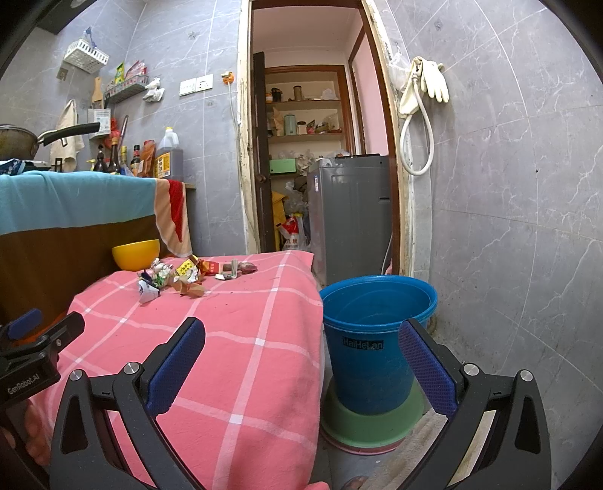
(1) Of the spot at pixel (361, 87) and the spot at pixel (141, 124), which sits deeper in the scene?
Solution: The spot at pixel (361, 87)
(2) Determine whether the spot at pixel (408, 314) is positioned at a distance of less than 12 inches from the camera. Yes or no?
Solution: No
(3) Work out how far the spot at pixel (340, 420) is from the spot at pixel (258, 436). (in inches)
Solution: ~18.2 inches
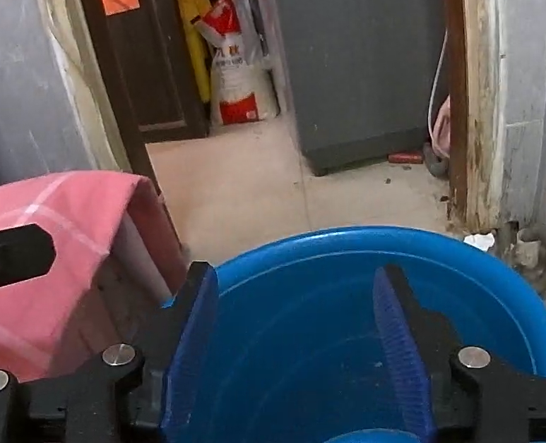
(4) Of the spot at pixel (149, 251) and the spot at pixel (321, 128), which sits deeper in the scene?
Solution: The spot at pixel (321, 128)
(5) Determine whether the spot at pixel (307, 120) is positioned at a distance of less than 80 inches from the camera. Yes or no?
Solution: Yes
(6) Work out how far the spot at pixel (307, 120) is from the spot at pixel (321, 128). (in inches)
Solution: ~1.7 inches
